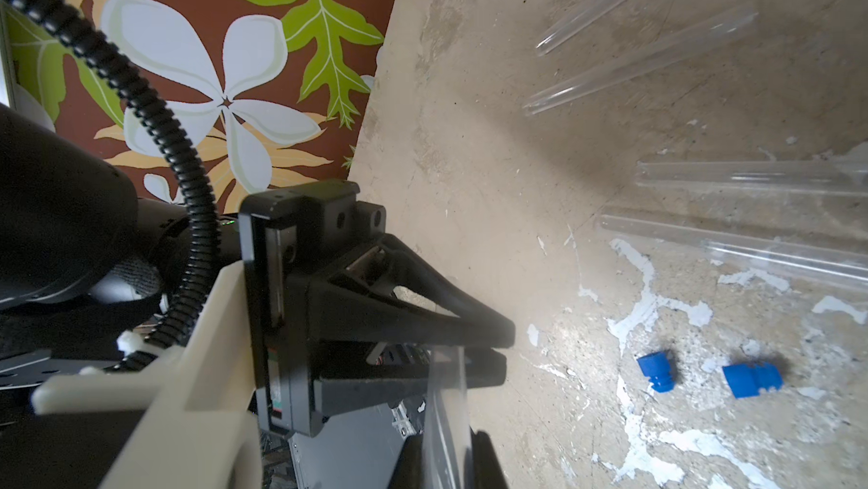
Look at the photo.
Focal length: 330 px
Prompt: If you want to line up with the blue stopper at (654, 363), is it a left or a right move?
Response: right

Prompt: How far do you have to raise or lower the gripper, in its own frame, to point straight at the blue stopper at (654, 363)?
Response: 4.8 centimeters down.

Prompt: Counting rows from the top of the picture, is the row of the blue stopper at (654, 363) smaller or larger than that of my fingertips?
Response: Smaller.

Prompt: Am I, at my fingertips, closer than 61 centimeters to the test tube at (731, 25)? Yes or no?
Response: Yes.

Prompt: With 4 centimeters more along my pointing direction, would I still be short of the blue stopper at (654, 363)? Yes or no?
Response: Yes.

